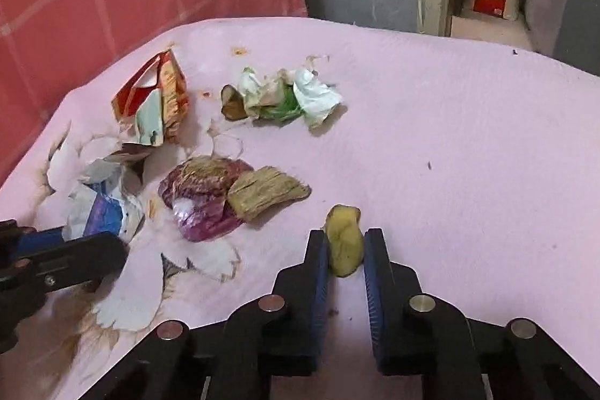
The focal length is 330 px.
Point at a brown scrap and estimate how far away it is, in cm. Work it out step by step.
Position in the image: (267, 187)
Endpoints: (229, 204), (293, 178)
Size in the image = sqrt((293 - 229)^2 + (204 - 178)^2) = 69 px
Actual size ≈ 2.9 cm
Distance = focal length * actual size / size in the image = 330 * 2.9 / 69 = 13.9 cm
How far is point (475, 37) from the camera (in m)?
1.170
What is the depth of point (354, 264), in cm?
11.0
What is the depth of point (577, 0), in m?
0.701
